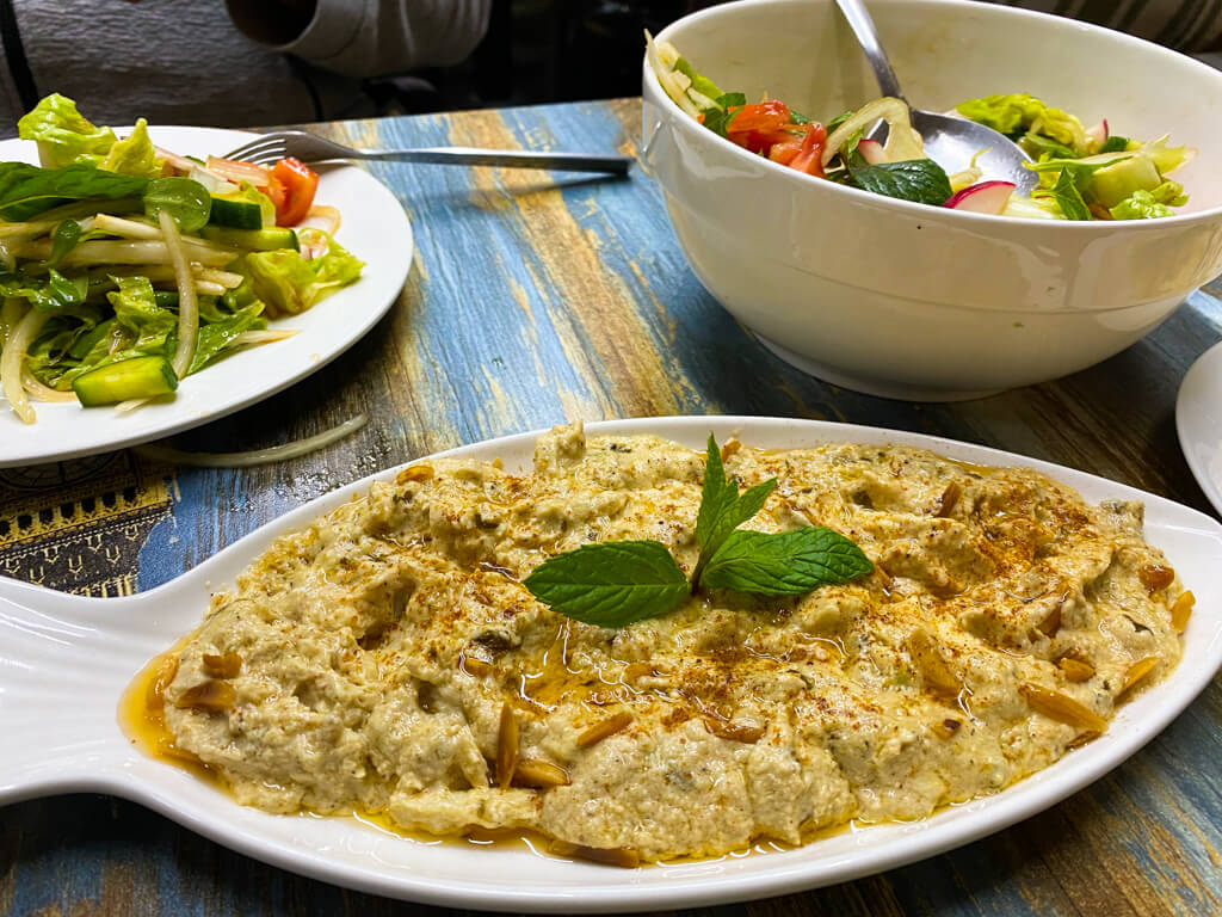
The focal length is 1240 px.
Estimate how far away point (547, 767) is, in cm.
31.1
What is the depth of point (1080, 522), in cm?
37.2
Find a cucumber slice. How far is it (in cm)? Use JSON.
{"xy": [125, 382], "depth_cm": 41.2}
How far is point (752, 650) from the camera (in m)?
0.338
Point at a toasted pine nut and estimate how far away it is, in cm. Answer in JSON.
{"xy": [506, 748], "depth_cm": 31.2}
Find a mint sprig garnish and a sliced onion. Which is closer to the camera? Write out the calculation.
Mint sprig garnish: pixel (716, 566), depth ≈ 33.9 cm
Sliced onion: pixel (254, 454), depth ≈ 42.3 cm
Depths: 33.9 < 42.3
Closer to the camera: mint sprig garnish
